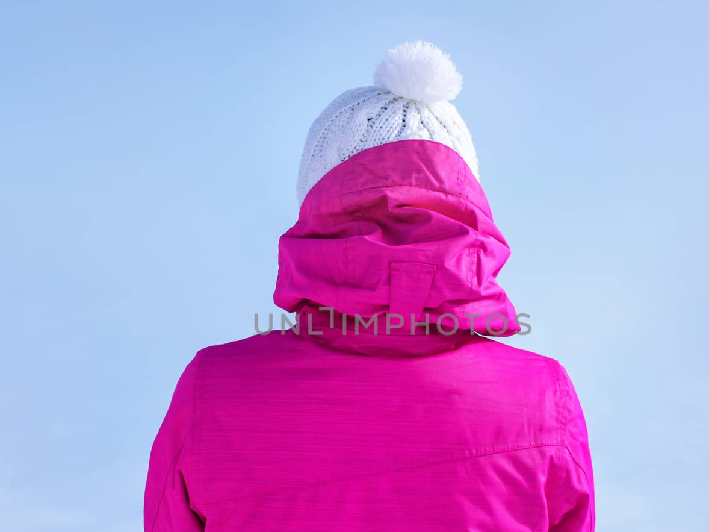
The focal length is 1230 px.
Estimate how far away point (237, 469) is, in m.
1.31
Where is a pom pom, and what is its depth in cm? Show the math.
Position in the image: (419, 72)
Opposite edges: (378, 64), (461, 81)
Span in the image = sqrt((461 - 378)^2 + (81 - 64)^2) = 85 px
Actual span ≈ 9.8 cm
Depth = focal length * actual span / span in the image = 1230 * 9.8 / 85 = 141.8 cm
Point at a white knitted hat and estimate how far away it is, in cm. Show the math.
Position in the image: (390, 112)
Opposite edges: (301, 158), (461, 77)
Span in the image = sqrt((461 - 301)^2 + (158 - 77)^2) = 179 px
Actual span ≈ 20.7 cm
Depth = focal length * actual span / span in the image = 1230 * 20.7 / 179 = 142.2 cm
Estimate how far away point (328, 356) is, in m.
1.34
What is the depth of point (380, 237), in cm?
130.7
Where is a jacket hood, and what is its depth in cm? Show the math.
Position in the image: (398, 246)
Opposite edges: (284, 232), (506, 259)
Span in the image = sqrt((506 - 284)^2 + (259 - 232)^2) = 224 px
Actual span ≈ 24.0 cm
Depth = focal length * actual span / span in the image = 1230 * 24.0 / 224 = 131.8 cm
